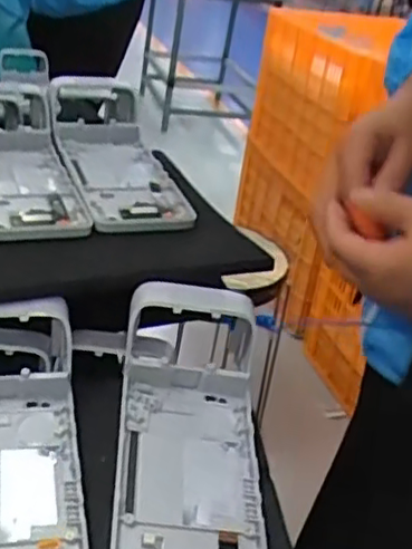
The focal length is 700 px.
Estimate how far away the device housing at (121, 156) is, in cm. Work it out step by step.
Endpoints: (72, 76), (151, 232)
Actual span ≈ 14.8 cm
Span in the image = √((151 − 72)² + (232 − 76)²) = 175 px
Distance from the camera = focal length × actual span / span in the image = 700 × 14.8 / 175 = 59.2 cm
